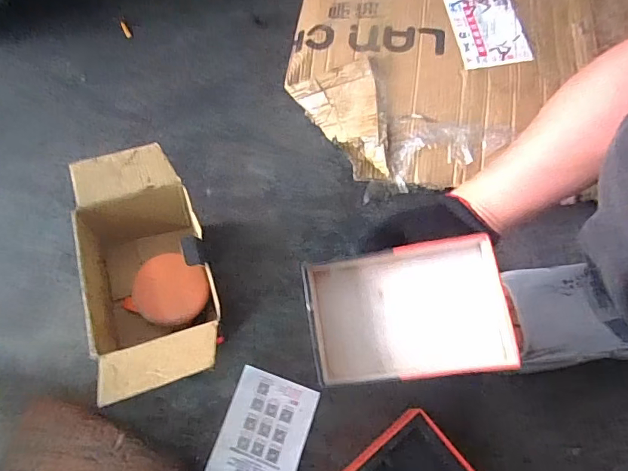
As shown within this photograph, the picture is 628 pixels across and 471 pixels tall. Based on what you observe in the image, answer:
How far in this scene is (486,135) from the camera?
677 mm

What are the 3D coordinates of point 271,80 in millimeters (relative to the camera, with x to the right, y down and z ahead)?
(-77, -278, 787)

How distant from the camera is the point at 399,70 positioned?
702mm

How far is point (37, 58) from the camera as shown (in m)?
0.77

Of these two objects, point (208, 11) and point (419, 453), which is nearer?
point (419, 453)

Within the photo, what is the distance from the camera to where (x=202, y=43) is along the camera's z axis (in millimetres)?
799

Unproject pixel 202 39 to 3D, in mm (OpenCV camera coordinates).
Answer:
(-208, -365, 804)

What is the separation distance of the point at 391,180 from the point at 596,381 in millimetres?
377

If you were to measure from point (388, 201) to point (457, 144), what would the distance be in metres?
0.13

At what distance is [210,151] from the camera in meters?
0.71

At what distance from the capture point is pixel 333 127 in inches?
27.73

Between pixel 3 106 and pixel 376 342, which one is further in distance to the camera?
pixel 3 106

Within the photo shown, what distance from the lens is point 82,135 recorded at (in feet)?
2.38

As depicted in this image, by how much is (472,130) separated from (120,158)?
0.51 m

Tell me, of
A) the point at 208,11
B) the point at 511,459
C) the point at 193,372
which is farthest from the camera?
the point at 208,11

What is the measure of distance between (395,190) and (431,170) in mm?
59

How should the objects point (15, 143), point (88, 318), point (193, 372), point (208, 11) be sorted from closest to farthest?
1. point (193, 372)
2. point (88, 318)
3. point (15, 143)
4. point (208, 11)

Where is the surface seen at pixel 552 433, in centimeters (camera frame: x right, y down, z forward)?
(29.7, 24.8, 57.6)

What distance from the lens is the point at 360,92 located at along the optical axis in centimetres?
69.2

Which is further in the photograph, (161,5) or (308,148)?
(161,5)

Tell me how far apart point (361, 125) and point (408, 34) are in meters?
0.18

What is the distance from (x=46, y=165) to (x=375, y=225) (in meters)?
0.55

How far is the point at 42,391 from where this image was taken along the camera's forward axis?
0.56 m
